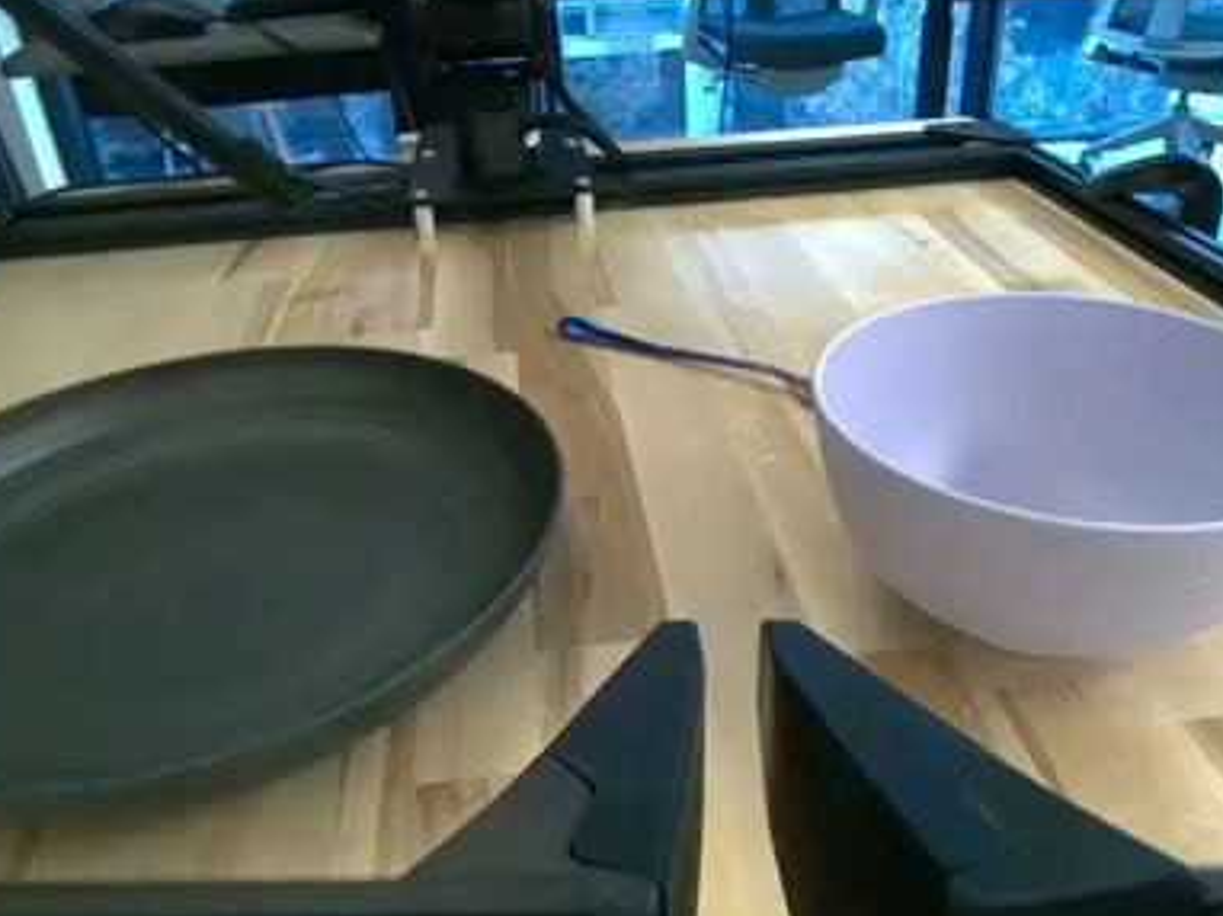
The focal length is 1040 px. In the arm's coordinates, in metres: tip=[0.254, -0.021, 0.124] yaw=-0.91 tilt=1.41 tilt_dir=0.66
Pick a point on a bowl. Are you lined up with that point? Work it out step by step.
Bowl: pixel (1093, 453)
Spot straight below the gripper: below the picture
Offset right in the picture ≈ 0.143 m
Offset up in the picture ≈ 0.232 m
Picture right, in the arm's axes = (cos(yaw), sin(yaw)) = (cos(-0.91), sin(-0.91)) = (0.614, -0.790)
Picture up, in the arm's axes = (-sin(yaw), cos(yaw)) = (0.790, 0.614)
Move = offset right * picture right + offset up * picture up = 0.143 * (0.614, -0.790) + 0.232 * (0.790, 0.614) = (0.271, 0.029) m
Target = tip + move = (0.254, -0.021) + (0.271, 0.029) = (0.525, 0.008) m
Length of the move = sqrt(0.271^2 + 0.029^2) = 0.273 m
Lined up (within 0.02 m)? 0.273 >= 0.02, so no
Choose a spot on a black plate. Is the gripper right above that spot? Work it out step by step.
Black plate: pixel (148, 590)
Spot straight below the gripper: below the picture
Offset right in the picture ≈ -0.181 m
Offset up in the picture ≈ 0.199 m
Picture right, in the arm's axes = (cos(yaw), sin(yaw)) = (cos(-0.91), sin(-0.91)) = (0.614, -0.790)
Picture up, in the arm's axes = (-sin(yaw), cos(yaw)) = (0.790, 0.614)
Move = offset right * picture right + offset up * picture up = -0.181 * (0.614, -0.790) + 0.199 * (0.790, 0.614) = (0.046, 0.265) m
Target = tip + move = (0.254, -0.021) + (0.046, 0.265) = (0.300, 0.244) m
Length of the move = sqrt(0.046^2 + 0.265^2) = 0.269 m
Lined up (within 0.02 m)? 0.269 >= 0.02, so no
